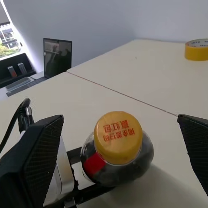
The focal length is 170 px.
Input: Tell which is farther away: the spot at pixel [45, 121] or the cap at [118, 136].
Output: The cap at [118, 136].
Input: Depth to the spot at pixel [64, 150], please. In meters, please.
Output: Somewhere near 0.14 meters.
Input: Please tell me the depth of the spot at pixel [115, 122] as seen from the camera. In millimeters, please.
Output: That's 127 millimeters.
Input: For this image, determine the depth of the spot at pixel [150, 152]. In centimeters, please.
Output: It's 16 centimeters away.
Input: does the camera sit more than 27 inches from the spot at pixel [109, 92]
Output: no
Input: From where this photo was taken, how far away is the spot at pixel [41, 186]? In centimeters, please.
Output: The depth is 7 centimeters.
